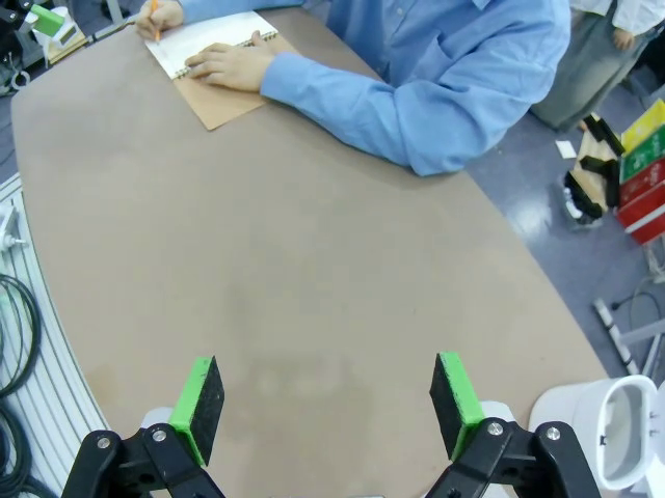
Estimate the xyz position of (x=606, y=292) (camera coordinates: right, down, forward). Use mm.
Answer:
(1393, 166, 1565)

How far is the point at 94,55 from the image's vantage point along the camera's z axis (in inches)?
21.25

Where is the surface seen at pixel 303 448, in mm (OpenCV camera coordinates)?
(-32, 211, 385)

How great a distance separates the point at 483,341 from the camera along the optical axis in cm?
45.2

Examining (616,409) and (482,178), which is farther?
(482,178)

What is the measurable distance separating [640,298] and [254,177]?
2143 millimetres

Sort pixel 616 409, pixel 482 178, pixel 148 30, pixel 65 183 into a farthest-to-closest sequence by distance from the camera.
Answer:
pixel 482 178
pixel 148 30
pixel 65 183
pixel 616 409

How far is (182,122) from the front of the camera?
1.656 ft

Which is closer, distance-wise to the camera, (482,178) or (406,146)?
(406,146)

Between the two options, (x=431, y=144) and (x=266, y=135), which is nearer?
(x=431, y=144)

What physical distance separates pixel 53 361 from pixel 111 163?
34.5 cm

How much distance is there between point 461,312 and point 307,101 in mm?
355

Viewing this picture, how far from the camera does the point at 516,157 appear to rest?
5.777ft

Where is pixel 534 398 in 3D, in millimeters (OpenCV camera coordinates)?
(272, 188, 434)

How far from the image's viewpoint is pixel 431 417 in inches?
16.26

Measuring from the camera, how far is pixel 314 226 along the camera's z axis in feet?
1.56

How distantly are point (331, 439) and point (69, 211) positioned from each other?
46.0cm

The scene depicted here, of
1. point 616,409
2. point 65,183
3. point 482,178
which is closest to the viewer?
point 616,409

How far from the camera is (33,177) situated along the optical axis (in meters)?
0.45

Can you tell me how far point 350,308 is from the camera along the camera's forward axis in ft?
1.46

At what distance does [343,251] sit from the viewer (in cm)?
46.8

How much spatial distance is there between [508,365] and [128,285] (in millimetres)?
494

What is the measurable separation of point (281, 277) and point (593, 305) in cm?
172.8
